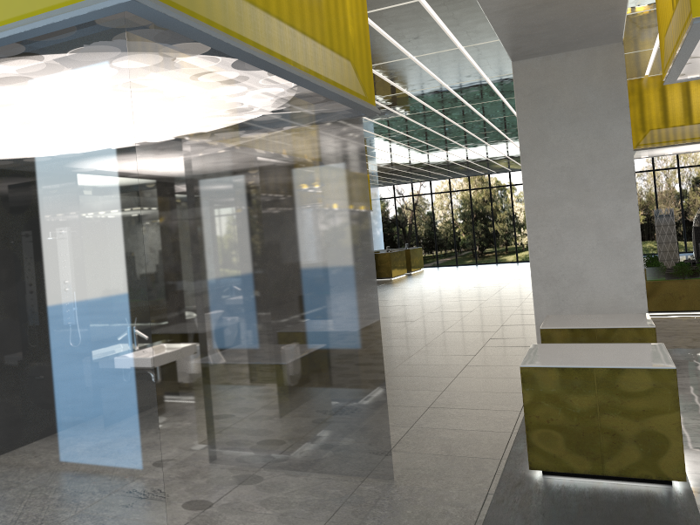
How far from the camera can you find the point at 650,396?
26.4 feet

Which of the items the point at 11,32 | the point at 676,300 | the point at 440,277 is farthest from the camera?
the point at 440,277

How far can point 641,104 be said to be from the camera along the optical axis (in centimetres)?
2108

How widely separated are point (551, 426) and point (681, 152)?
57.2 feet

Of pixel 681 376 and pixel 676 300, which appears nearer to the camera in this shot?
pixel 681 376

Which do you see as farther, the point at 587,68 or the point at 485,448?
the point at 587,68

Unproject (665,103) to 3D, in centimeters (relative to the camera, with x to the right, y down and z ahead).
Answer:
(732, -390, 2095)

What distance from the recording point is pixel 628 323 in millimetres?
11204

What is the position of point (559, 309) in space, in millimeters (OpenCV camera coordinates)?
(3345, 773, 14144)

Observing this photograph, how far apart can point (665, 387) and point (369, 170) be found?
108ft

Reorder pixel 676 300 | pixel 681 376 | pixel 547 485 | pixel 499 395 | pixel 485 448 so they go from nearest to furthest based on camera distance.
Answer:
pixel 547 485 → pixel 485 448 → pixel 499 395 → pixel 681 376 → pixel 676 300

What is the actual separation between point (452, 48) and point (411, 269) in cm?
3437

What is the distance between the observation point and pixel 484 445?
9.67 metres

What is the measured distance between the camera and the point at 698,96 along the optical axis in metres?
20.8

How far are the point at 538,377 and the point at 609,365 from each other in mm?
624

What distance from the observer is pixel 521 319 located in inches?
867

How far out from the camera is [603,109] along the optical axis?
45.2 ft

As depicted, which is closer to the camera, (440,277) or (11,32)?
(11,32)

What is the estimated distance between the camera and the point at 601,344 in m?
9.49

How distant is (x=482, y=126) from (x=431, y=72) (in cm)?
1028

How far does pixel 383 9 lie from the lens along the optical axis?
11.5 meters

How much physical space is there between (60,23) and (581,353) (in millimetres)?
6861

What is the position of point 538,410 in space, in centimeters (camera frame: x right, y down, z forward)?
(177, 147, 832)
